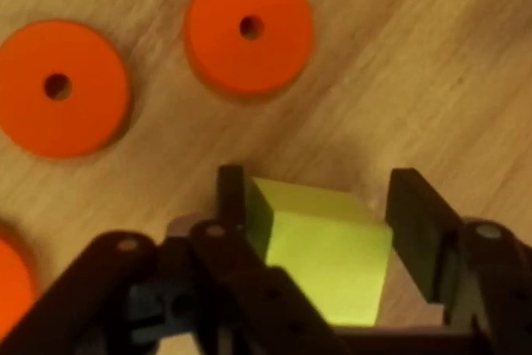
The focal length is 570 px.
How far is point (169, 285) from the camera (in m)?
0.115
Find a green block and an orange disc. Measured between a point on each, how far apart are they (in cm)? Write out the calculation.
Green block: at (317, 236), depth ~ 14.2 cm
Orange disc: at (59, 78), depth ~ 15.5 cm
Offset in the image plane ~ 7.9 cm
Depth offset = 15.5 - 14.2 = 1.3 cm
Straight-line distance = sqrt(offset in the image plane**2 + depth offset**2) = sqrt(7.9**2 + 1.3**2) = 8.0 cm
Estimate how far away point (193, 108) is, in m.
0.167
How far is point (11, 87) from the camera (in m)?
0.148
